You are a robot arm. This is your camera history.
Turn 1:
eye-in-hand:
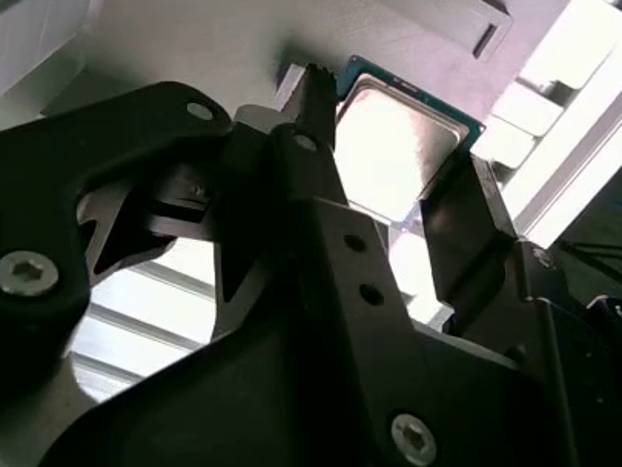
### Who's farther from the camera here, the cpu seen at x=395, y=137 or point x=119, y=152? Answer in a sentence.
The cpu seen at x=395, y=137, it's more distant.

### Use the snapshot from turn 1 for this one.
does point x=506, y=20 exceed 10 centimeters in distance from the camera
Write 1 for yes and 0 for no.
1

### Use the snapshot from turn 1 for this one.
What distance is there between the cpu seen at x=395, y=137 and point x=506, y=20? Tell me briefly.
Around 7.2 centimeters.

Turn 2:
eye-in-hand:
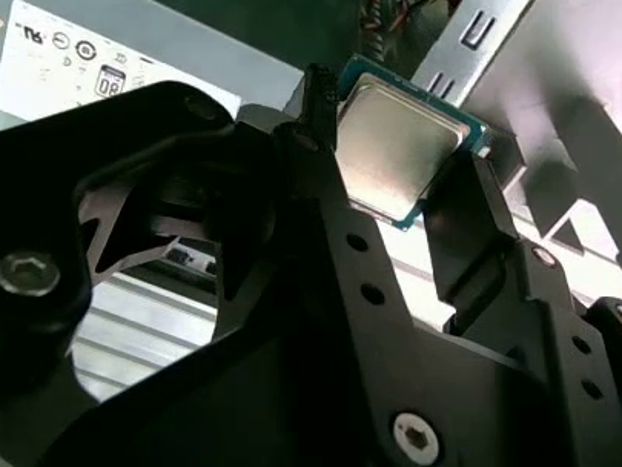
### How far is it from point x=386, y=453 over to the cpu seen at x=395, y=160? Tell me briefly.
Estimated: 10.2 centimeters.

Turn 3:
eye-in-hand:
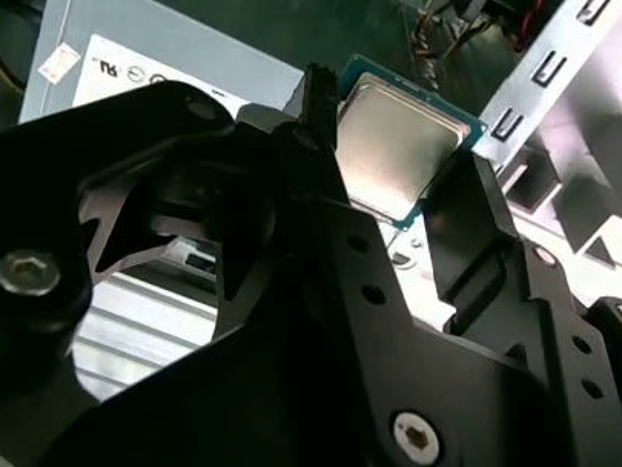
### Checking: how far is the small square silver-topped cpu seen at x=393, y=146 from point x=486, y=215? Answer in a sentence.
That's roughly 3.1 centimeters.

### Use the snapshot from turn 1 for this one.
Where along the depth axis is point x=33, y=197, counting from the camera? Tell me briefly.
Somewhere near 7.8 centimeters.

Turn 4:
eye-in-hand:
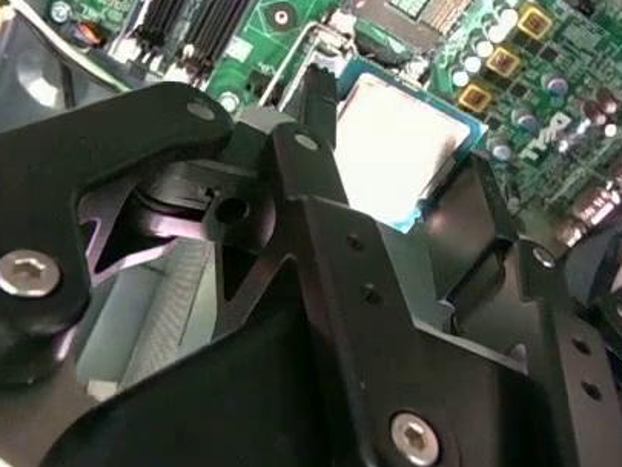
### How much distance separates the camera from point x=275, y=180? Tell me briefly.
Looks like 10.3 centimeters.

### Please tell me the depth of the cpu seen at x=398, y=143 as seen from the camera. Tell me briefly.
Roughly 14.9 centimeters.

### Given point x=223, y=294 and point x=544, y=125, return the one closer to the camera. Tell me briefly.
Point x=223, y=294, by the look of it.

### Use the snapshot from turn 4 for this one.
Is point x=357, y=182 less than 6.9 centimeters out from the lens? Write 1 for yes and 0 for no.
0

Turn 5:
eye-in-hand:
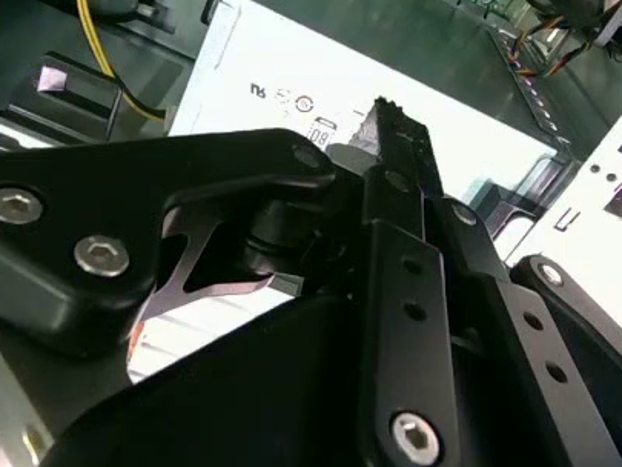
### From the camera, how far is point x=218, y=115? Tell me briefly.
About 22.6 centimeters from the camera.

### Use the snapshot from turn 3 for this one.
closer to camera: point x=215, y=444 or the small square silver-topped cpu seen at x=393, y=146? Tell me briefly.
Closer: point x=215, y=444

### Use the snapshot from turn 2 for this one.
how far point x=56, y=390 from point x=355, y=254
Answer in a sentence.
It's about 4.2 centimeters.

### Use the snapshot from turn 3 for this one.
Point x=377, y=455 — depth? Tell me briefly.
About 6.3 centimeters.

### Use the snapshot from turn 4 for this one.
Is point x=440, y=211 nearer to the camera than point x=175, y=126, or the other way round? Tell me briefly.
Point x=175, y=126, by the look of it.

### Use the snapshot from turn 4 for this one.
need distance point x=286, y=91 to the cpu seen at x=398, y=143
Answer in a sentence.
It's about 10.3 centimeters.

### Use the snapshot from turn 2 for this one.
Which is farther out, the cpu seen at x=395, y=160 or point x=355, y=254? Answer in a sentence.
The cpu seen at x=395, y=160 lies farther out.

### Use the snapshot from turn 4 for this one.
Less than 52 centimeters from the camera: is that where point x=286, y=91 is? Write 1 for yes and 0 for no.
1

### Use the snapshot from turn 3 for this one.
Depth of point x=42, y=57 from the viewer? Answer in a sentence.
I'd estimate 20.3 centimeters.

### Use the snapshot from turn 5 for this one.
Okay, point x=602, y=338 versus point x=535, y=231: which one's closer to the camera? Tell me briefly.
Should be point x=602, y=338.

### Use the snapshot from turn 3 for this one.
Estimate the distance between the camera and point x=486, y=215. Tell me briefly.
Maybe 13.5 centimeters.

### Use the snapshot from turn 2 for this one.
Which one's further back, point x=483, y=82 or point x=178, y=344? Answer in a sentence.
I think point x=178, y=344.

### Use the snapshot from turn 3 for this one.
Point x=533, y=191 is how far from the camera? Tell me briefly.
About 36.3 centimeters from the camera.

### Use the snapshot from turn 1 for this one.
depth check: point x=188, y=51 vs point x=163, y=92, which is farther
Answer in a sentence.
Point x=188, y=51 is farther.

